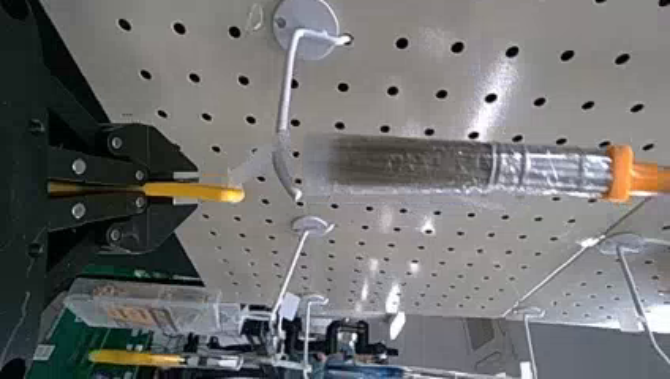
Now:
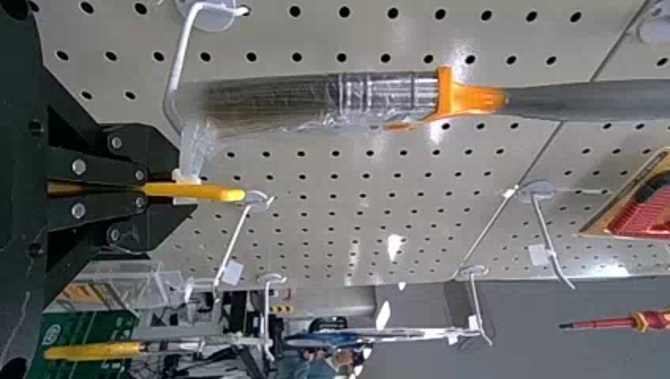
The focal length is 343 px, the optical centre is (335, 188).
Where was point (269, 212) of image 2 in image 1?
[326, 238]
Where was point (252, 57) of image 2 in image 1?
[343, 88]
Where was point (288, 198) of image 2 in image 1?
[349, 227]
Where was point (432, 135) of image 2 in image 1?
hidden
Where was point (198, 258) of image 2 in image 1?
[243, 274]
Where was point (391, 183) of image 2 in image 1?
[462, 222]
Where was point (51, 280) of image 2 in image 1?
on the gripper
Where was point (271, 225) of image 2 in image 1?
[325, 250]
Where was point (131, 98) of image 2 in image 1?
[207, 119]
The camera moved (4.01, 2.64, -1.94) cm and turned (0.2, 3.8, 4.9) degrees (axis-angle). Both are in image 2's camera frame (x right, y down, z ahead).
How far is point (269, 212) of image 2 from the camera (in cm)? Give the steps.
Same point in image 1: (326, 238)
Lens distortion: small
With the camera's turn undone = (326, 238) rotated by (-0.2, -3.8, -4.9) degrees = (308, 241)
Shift in x = 308 - 269 = 39 px
Pixels from centre = 308 - 335 = -27 px
Depth = (focal length * move right - pixels from centre * move ahead) / shift = (343 * 4.01 - (-27) * (-1.94)) / 39 = (1375.43 - 52.38) / 39 = 1323.05 / 39 = 33.9 cm
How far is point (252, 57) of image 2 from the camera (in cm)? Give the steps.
Same point in image 1: (343, 88)
Lens distortion: small
With the camera's turn undone = (343, 88) rotated by (-0.2, -3.8, -4.9) degrees = (312, 90)
Shift in x = 312 - 252 = 60 px
Pixels from centre = 312 - 335 = -23 px
Depth = (focal length * move right - pixels from centre * move ahead) / shift = (343 * 4.01 - (-23) * (-1.94)) / 60 = (1375.43 - 44.62) / 60 = 1330.81 / 60 = 22.2 cm
